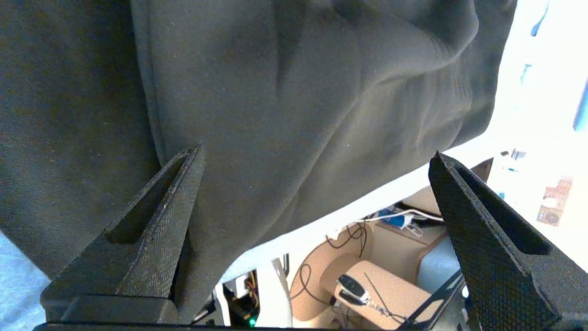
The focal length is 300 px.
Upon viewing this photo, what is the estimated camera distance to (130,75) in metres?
0.126

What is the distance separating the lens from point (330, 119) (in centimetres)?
16.6

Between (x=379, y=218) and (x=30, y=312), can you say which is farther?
(x=379, y=218)

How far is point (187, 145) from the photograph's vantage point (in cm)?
13.4

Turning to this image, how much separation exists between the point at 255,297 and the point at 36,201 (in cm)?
75.0

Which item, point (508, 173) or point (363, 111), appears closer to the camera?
point (363, 111)

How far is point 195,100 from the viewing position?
131mm

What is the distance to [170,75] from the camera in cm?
12.3

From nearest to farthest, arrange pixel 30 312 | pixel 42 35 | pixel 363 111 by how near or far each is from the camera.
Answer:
pixel 42 35, pixel 30 312, pixel 363 111

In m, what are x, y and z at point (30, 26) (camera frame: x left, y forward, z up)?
(0.086, 0.102, 0.046)

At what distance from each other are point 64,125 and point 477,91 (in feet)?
1.475

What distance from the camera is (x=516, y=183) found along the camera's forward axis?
3.880 feet

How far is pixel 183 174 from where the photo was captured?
10.2 cm

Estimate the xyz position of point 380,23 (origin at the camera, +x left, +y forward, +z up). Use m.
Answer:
(-0.053, 0.185, 0.087)

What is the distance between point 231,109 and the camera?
142 millimetres

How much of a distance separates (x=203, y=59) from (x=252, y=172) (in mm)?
58

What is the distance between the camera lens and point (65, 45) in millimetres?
109

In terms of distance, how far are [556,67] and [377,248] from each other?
946 mm

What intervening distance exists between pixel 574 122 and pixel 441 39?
4.703 feet

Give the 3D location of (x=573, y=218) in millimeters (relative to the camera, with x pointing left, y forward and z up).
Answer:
(-1125, 1225, -203)

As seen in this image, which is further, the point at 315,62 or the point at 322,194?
the point at 322,194

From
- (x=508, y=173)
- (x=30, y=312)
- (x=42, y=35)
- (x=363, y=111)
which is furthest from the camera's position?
(x=508, y=173)

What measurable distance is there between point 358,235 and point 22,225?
1.361 metres
